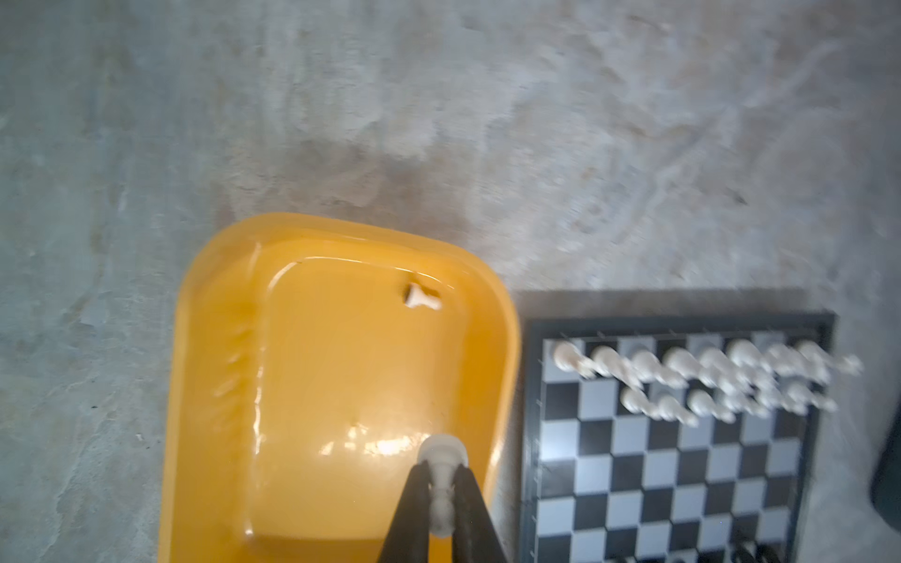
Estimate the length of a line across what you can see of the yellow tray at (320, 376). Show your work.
True span ≈ 16.3 cm
Edges: (171, 384), (508, 409)
Span in the image = sqrt((508 - 171)^2 + (409 - 384)^2) = 338 px
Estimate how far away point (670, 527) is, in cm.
24.7
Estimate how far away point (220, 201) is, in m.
0.199
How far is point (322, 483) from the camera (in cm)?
22.7
